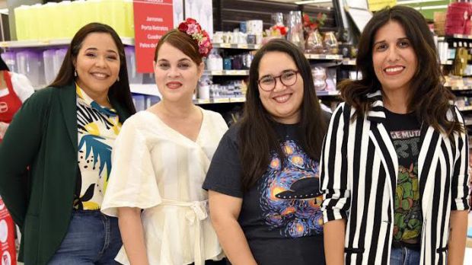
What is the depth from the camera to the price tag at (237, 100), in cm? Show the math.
Edge pixels: (229, 100), (245, 99)
Physical size across the line of sight ≈ 15.8 cm
Size in pixels = √((245 − 229)² + (100 − 99)²) = 16 px
Focal length ≈ 500 px
Distance = focal length × physical size ÷ size in pixels = 500 × 15.8 ÷ 16 = 493.8 cm
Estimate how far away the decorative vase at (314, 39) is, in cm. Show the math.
Edge pixels: (316, 29), (316, 53)
Physical size across the line of sight ≈ 28.3 cm
Size in pixels = 53 − 29 = 24 px
Distance = focal length × physical size ÷ size in pixels = 500 × 28.3 ÷ 24 = 589.6 cm
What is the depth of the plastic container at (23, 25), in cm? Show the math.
Edge pixels: (21, 5), (24, 40)
Physical size across the line of sight ≈ 31.3 cm
Size in pixels = √((24 − 21)² + (40 − 5)²) = 35 px
Distance = focal length × physical size ÷ size in pixels = 500 × 31.3 ÷ 35 = 447.1 cm
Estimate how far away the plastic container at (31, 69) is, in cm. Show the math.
Edge pixels: (33, 51), (34, 87)
Physical size across the line of sight ≈ 32.3 cm
Size in pixels = √((34 − 33)² + (87 − 51)²) = 36 px
Distance = focal length × physical size ÷ size in pixels = 500 × 32.3 ÷ 36 = 448.6 cm
